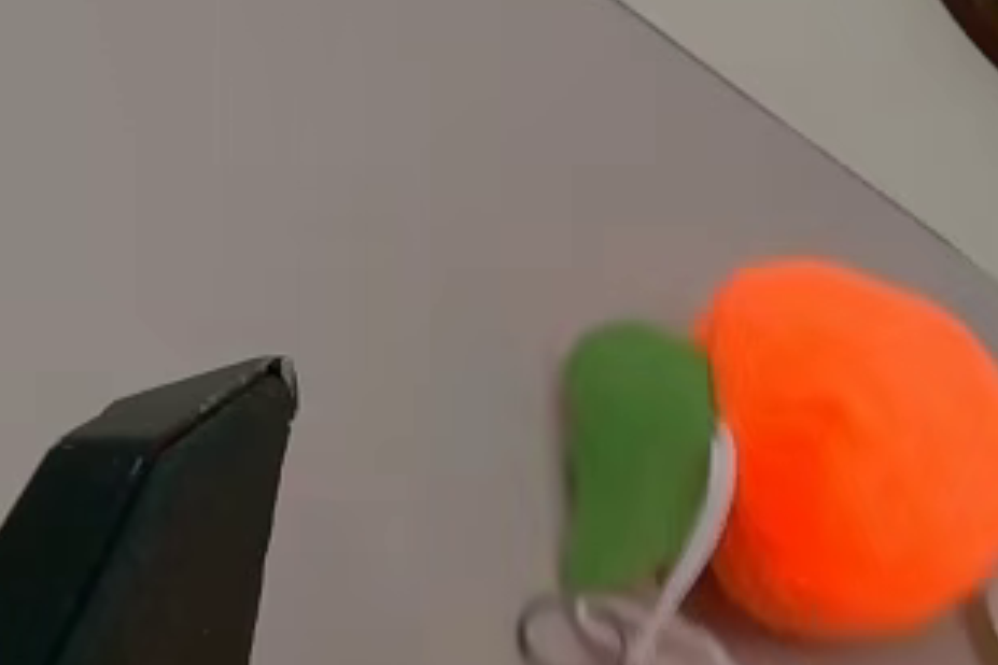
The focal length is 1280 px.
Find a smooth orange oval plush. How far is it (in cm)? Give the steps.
Position in the image: (886, 440)
Edge pixels: (862, 276), (886, 634)
Size in the image = √((886 - 862)² + (634 - 276)²) = 359 px
Physical size ≈ 6.4 cm
Distance = focal length · physical size / size in the image = 1280 · 6.4 / 359 = 22.8 cm
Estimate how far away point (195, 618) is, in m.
0.08
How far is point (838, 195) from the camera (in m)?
0.34
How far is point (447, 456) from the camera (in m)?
0.20
